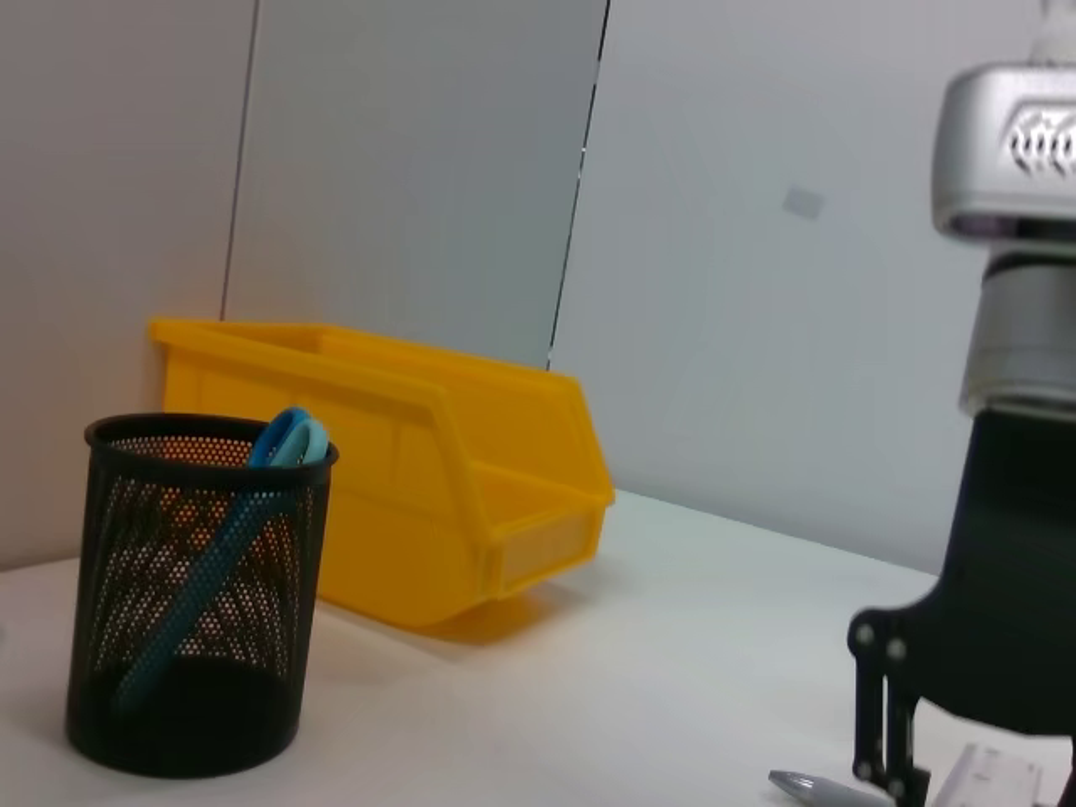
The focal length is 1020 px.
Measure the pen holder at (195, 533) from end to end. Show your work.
Physical size ≈ 12.5 cm
Edges: (188, 775), (213, 418)
Size in the image = √((213 − 188)² + (775 − 418)²) = 358 px
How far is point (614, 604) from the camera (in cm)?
56.6
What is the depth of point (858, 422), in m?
0.79
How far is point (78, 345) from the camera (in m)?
0.49
